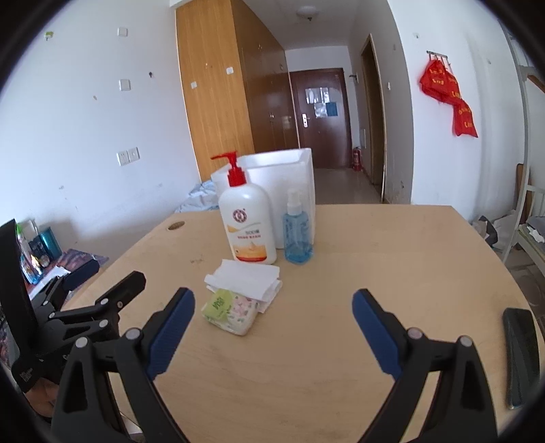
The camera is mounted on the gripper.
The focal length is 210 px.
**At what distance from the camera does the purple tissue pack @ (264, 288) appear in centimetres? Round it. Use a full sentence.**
I can't tell, because I don't see any purple tissue pack.

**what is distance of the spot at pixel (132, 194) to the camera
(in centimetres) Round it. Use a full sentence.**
Measured from the camera, the spot at pixel (132, 194) is 112 centimeters away.

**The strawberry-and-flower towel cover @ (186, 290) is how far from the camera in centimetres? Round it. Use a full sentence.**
I can't find the strawberry-and-flower towel cover in this picture.

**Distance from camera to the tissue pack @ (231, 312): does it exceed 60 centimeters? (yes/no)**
no

